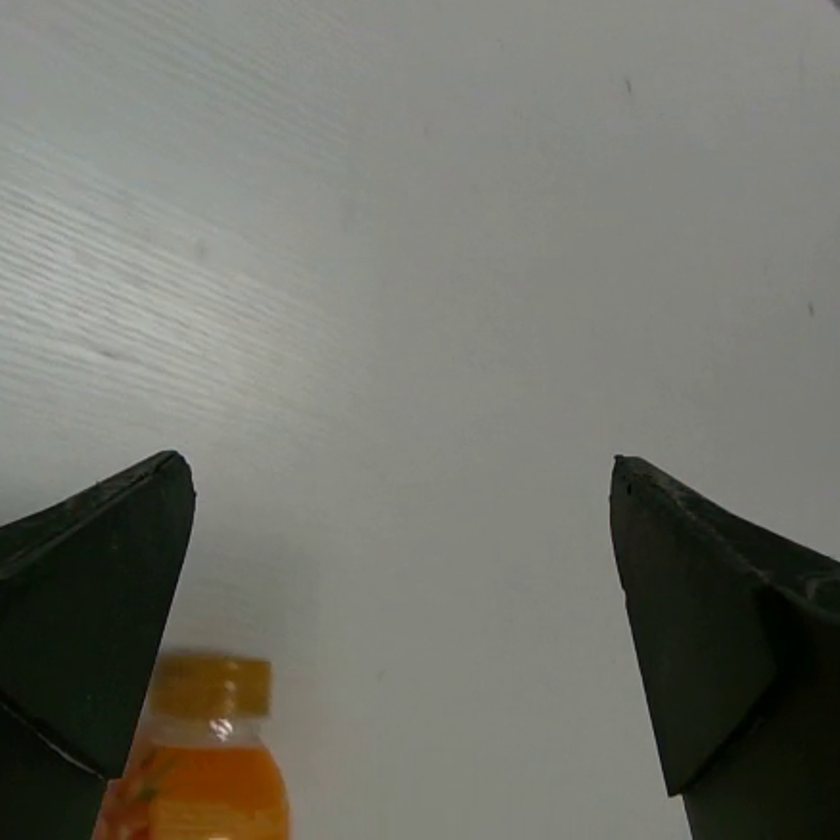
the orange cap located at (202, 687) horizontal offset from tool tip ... 0.07 metres left
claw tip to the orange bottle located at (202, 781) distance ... 0.15 metres
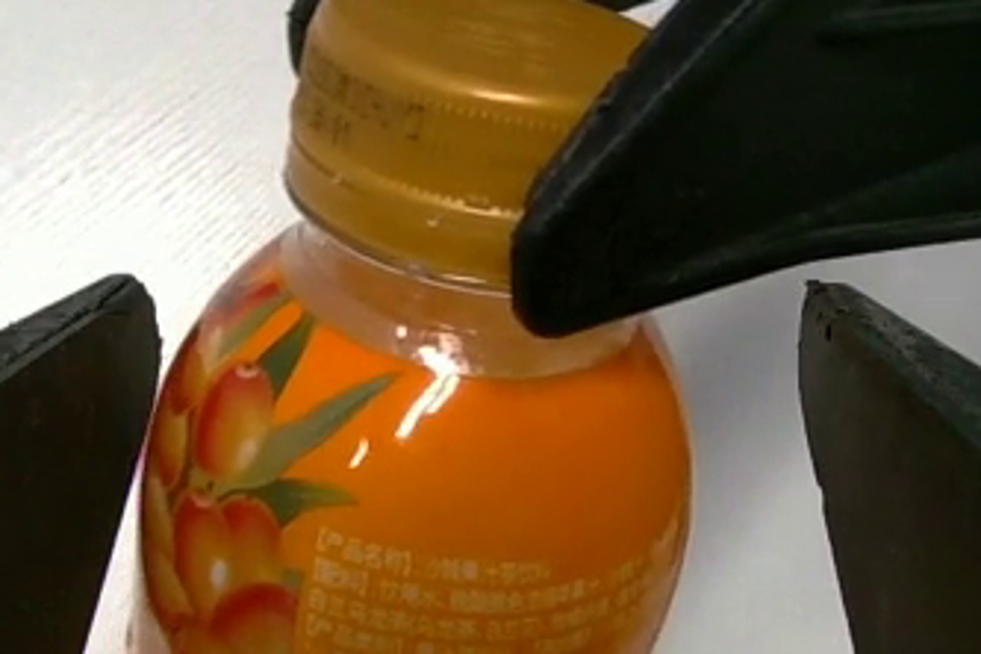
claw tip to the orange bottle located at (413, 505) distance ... 0.05 metres
